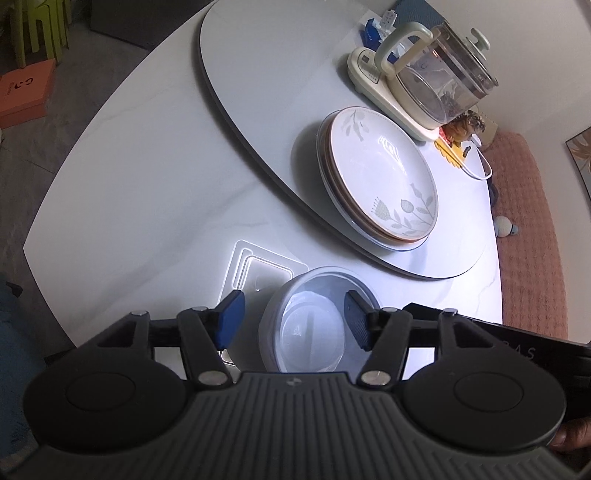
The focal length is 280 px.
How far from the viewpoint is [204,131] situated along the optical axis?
30.7cm

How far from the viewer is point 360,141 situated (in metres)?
0.355

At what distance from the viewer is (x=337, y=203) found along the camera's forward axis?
0.946ft

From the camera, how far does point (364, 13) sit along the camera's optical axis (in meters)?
0.759

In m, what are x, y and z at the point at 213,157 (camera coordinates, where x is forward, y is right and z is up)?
(0.302, -0.094, 0.082)

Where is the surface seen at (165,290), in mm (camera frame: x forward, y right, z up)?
(232, -119, -55)

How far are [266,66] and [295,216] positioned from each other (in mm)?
239

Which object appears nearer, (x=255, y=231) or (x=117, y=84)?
(x=255, y=231)

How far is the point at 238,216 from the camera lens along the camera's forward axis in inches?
11.53

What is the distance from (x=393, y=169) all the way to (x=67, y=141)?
1256 millimetres

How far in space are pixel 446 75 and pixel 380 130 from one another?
16.9 centimetres

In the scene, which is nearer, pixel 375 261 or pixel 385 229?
pixel 385 229

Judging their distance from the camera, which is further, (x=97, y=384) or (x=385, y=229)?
(x=385, y=229)

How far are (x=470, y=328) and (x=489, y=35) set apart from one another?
6.616 feet

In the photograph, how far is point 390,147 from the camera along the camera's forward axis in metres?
0.371

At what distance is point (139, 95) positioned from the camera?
27.8 cm

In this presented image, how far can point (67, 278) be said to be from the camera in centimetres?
18.6
